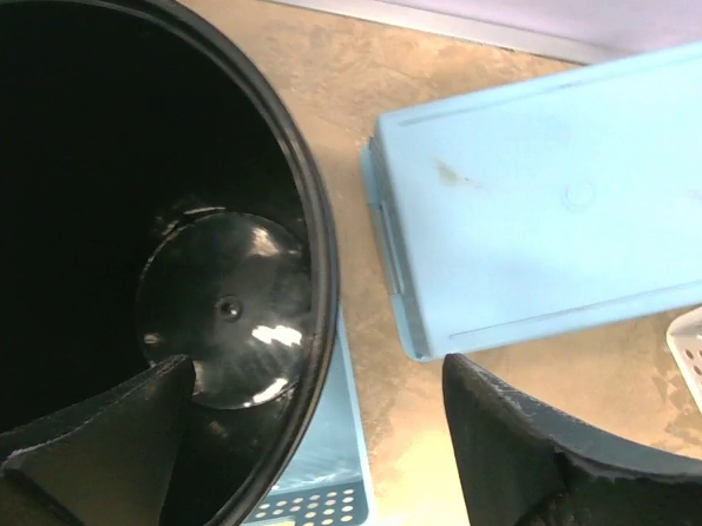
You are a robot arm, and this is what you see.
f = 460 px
I need the approach-axis distance from the fingertips to the white basket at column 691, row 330.

0.151 m

With respect to the gripper, is the white basket located on the left or on the right?

Right

